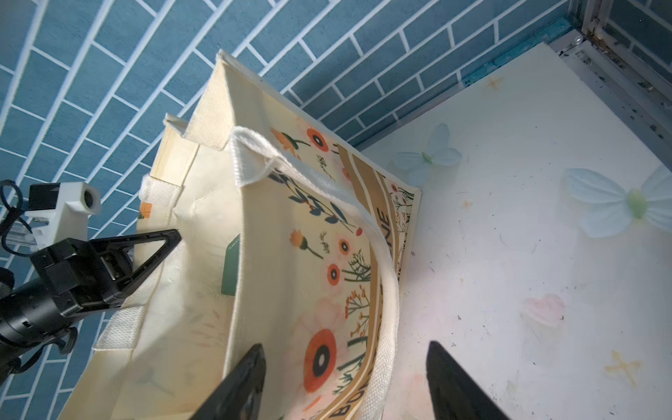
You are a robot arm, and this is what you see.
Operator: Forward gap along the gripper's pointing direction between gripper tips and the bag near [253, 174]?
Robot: around 4.5 centimetres
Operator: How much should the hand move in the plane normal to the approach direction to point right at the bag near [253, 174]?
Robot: 4.1 centimetres left and 5.4 centimetres up
